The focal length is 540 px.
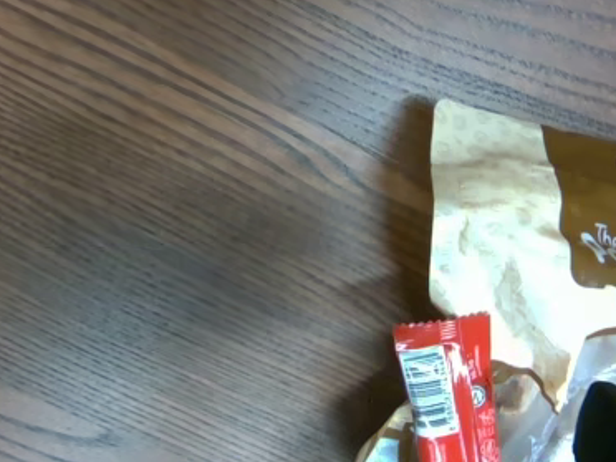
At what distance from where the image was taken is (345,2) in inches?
8.04

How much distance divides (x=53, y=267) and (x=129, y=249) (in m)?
0.033

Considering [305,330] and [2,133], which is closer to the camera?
[2,133]

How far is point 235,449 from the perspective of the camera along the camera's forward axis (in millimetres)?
244

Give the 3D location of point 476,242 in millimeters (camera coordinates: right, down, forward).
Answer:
(58, 4, 192)

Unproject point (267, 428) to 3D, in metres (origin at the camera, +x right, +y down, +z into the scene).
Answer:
(-0.019, 0.089, 0.243)

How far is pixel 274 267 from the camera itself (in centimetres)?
22.6

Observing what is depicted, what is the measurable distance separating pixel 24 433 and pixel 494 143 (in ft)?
0.774

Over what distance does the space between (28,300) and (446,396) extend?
170 millimetres

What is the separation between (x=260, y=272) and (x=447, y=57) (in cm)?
11.4

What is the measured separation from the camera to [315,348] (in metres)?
0.236

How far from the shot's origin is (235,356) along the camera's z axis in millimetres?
233

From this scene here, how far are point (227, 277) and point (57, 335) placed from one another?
78 mm

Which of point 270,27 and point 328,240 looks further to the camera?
point 328,240

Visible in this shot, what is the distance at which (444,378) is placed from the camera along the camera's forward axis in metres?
0.194

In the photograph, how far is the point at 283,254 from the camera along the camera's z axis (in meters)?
0.225

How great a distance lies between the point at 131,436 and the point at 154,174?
120 mm

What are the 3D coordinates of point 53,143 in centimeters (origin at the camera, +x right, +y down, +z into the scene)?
(-10.0, -3.5, 20.4)

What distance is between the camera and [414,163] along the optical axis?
22.2 centimetres

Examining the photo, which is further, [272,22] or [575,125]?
[575,125]

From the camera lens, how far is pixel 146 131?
20.7 cm
